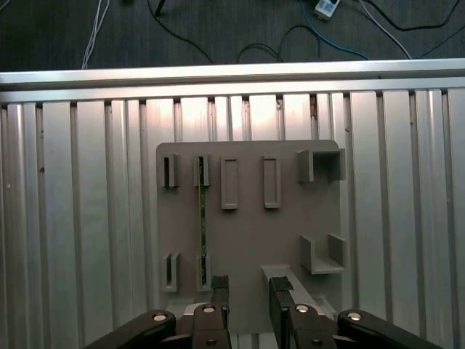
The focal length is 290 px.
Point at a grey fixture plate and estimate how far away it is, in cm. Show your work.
Pixel: (272, 192)
Edge pixels: (250, 142), (253, 332)
Size in pixels = √((253 − 250)² + (332 − 142)²) = 190 px
Physical size ≈ 21.6 cm
Distance from the camera = focal length × physical size ÷ size in pixels = 290 × 21.6 ÷ 190 = 33.0 cm
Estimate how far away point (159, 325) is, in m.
0.100
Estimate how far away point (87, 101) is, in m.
0.331
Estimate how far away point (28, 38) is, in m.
1.145
